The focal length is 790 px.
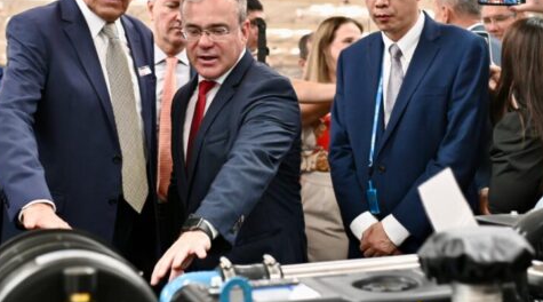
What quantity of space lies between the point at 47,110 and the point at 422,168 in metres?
0.97

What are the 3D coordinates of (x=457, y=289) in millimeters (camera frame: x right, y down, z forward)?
(172, 128, 725)

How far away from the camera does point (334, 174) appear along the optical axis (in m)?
2.23

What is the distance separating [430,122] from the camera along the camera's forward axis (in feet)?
6.81

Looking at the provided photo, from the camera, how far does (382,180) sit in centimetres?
211

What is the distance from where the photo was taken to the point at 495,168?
2155 millimetres

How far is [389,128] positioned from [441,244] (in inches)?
54.3

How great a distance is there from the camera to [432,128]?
6.82 feet

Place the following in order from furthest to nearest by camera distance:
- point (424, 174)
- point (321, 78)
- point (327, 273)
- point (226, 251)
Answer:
point (321, 78)
point (424, 174)
point (226, 251)
point (327, 273)

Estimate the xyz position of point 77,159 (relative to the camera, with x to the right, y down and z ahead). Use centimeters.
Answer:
(-43, 2, 175)

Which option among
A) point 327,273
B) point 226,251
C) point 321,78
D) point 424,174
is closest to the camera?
point 327,273

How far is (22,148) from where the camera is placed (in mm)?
1477

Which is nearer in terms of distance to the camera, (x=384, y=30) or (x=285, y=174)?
(x=285, y=174)

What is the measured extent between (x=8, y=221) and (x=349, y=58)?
101 cm

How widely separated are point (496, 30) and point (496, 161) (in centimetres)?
135

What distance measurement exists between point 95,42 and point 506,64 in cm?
113

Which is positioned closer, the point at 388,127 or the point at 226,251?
the point at 226,251

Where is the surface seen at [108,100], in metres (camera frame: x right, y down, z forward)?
(-0.37, -0.12, 1.79)

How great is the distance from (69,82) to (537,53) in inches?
48.8

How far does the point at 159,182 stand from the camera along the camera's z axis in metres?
2.02

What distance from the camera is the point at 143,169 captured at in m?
1.88

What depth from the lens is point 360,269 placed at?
1.11 metres

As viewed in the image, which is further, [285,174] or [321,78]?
[321,78]
